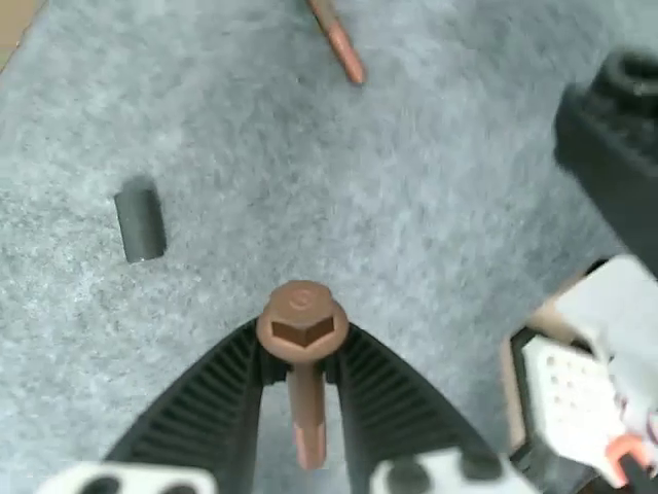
the point at <337, 124> observed depth = 21.2 cm
camera depth of the point at <585, 145> = 12.1 cm
the point at <170, 278> depth value = 22.0 cm
line length the point at <337, 124> to the point at <406, 86> = 3.5 cm
camera range to the point at <406, 86> = 21.0 cm
measured distance the point at <509, 64> to the point at <121, 145> = 17.6 cm
the point at <288, 98> distance to camera = 20.7 cm
the point at <509, 64> z distance from camera = 21.1 cm
